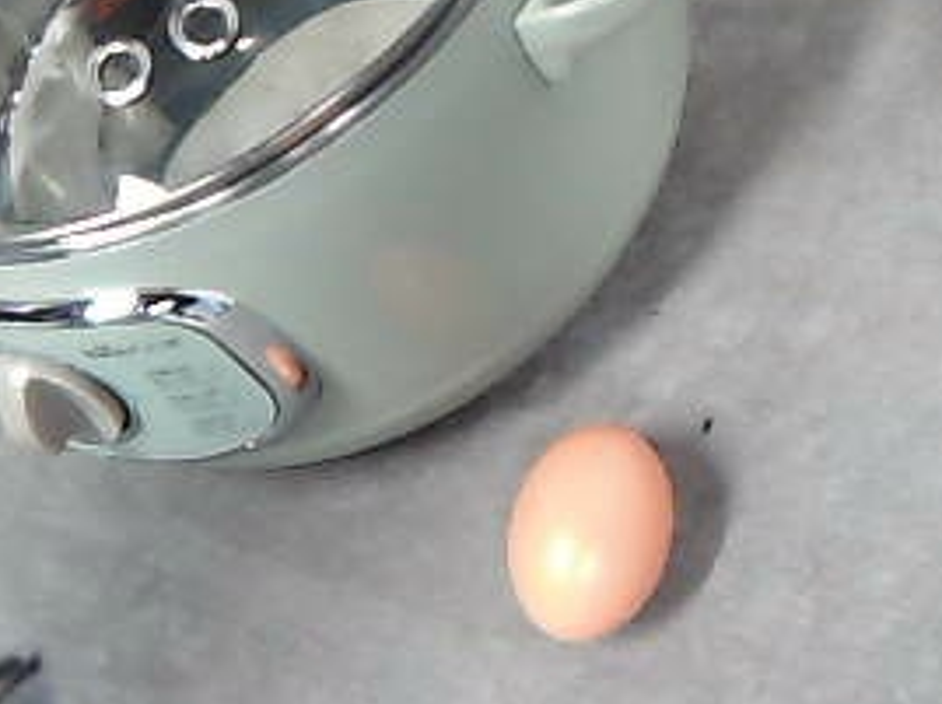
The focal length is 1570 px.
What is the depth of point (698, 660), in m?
0.412
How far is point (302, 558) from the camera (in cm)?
45.9
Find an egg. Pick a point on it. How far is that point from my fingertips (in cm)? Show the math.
Where the fingertips would meet: at (628, 698), depth ≈ 13.4 cm
Egg: at (593, 537), depth ≈ 39.8 cm
Forward = object depth - fingertip depth = 39.8 - 13.4 = 26.4 cm
Right of the fingertips ≈ -0.9 cm
Down from the fingertips ≈ 1.0 cm
Straight-line distance = sqrt(forward^2 + right^2 + down^2) = sqrt(26.4^2 + (-0.9)^2 + 1.0^2) = 26.4 cm
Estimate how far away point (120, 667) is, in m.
0.459
